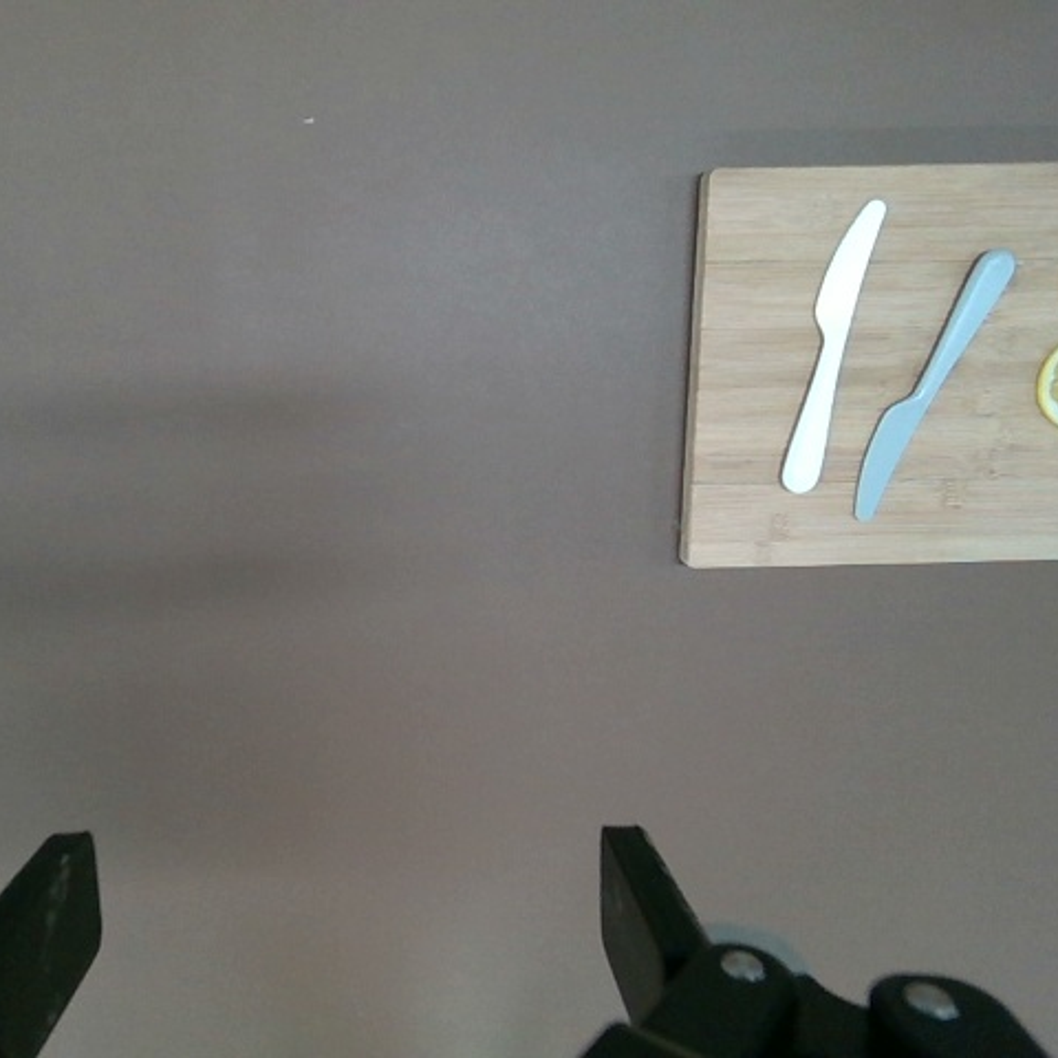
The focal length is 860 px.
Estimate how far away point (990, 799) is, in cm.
59.7
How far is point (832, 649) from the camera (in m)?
0.57
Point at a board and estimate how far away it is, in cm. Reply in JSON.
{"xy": [997, 483], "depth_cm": 53.2}
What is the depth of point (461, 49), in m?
0.48
